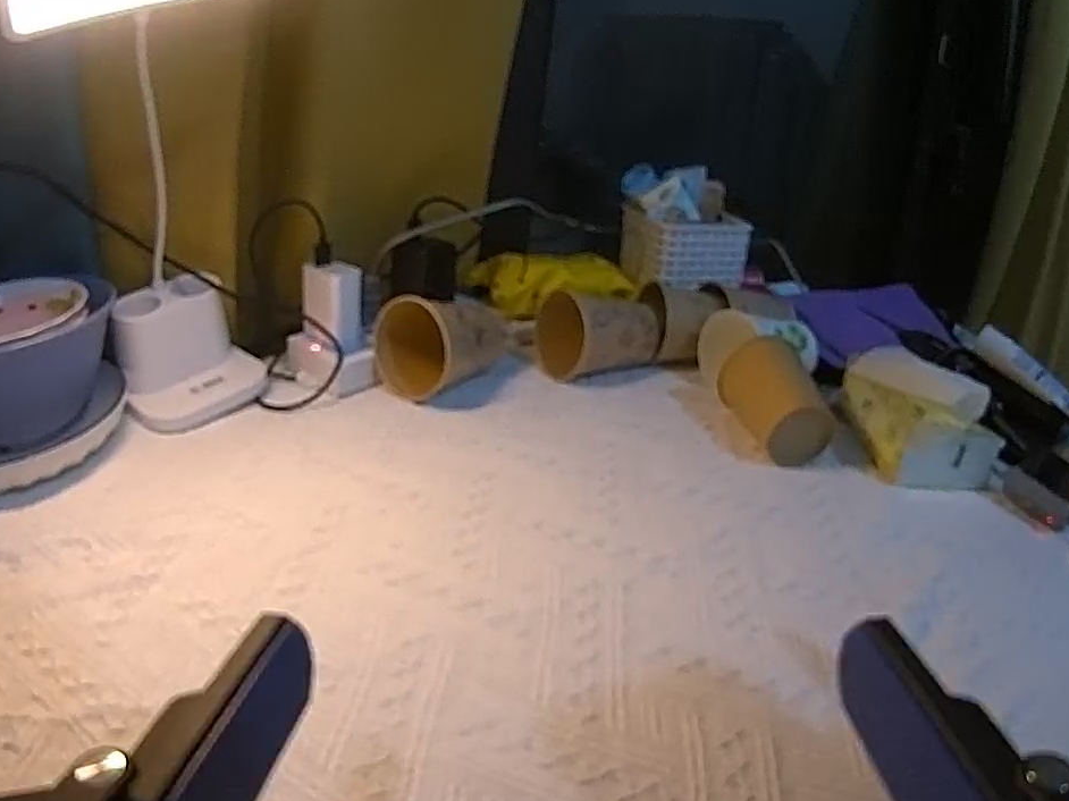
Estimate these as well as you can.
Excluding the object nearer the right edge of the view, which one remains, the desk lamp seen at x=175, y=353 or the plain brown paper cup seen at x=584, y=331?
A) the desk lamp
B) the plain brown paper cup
A)
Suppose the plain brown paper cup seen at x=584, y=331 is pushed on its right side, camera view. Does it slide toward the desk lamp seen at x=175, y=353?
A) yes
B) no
A)
